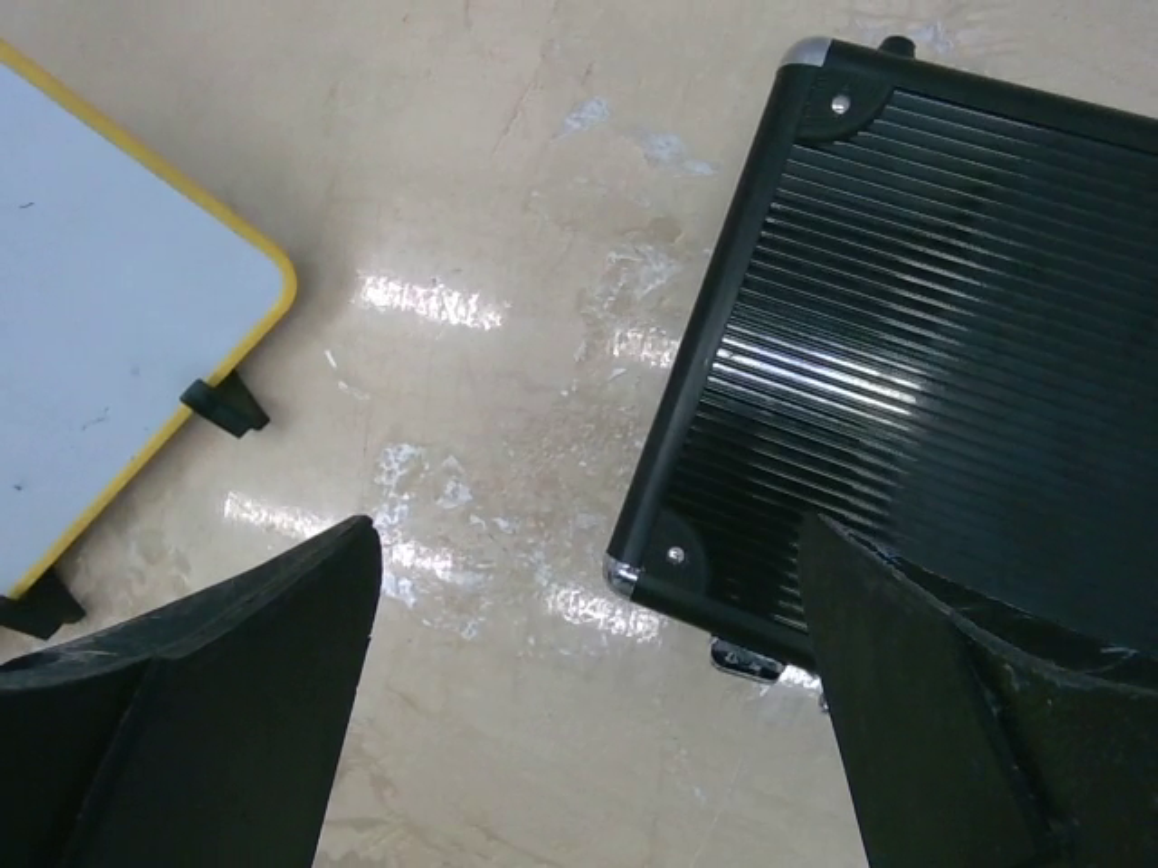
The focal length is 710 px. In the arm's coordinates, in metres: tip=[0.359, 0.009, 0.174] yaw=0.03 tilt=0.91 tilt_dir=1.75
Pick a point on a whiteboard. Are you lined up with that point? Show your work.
Whiteboard: pixel (138, 290)
Where the gripper would land if lowered vertically: (645, 501)
Offset right in the picture ≈ -0.207 m
Offset up in the picture ≈ 0.083 m
Picture right, in the arm's axes = (cos(yaw), sin(yaw)) = (cos(0.03), sin(0.03)) = (1.000, 0.030)
Picture up, in the arm's axes = (-sin(yaw), cos(yaw)) = (-0.030, 1.000)
Move = offset right * picture right + offset up * picture up = -0.207 * (1.000, 0.030) + 0.083 * (-0.030, 1.000) = (-0.209, 0.077) m
Target = tip + move = (0.359, 0.009) + (-0.209, 0.077) = (0.150, 0.086) m
Length of the move = sqrt((-0.209)^2 + 0.077^2) = 0.223 m
Lined up (within 0.02 m)? 0.223 >= 0.02, so no
